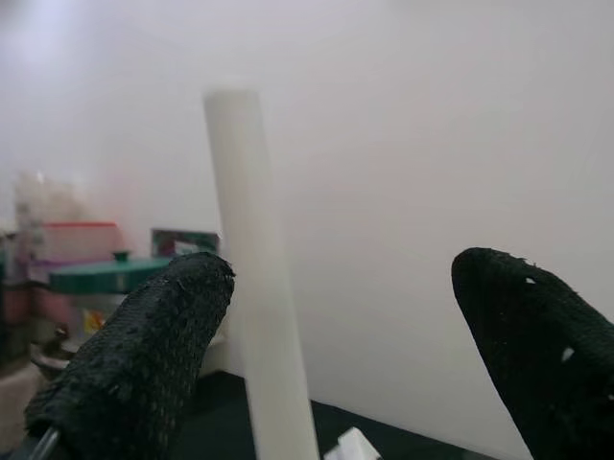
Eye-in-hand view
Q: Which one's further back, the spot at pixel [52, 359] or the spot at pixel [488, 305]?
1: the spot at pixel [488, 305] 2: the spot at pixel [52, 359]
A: 2
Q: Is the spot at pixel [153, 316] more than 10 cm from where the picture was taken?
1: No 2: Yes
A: 1
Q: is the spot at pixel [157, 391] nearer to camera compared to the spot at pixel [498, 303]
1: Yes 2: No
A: 1
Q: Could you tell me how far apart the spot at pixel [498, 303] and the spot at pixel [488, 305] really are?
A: 0.3 cm
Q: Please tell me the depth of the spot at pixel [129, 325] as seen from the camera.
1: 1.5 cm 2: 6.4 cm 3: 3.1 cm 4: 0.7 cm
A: 2
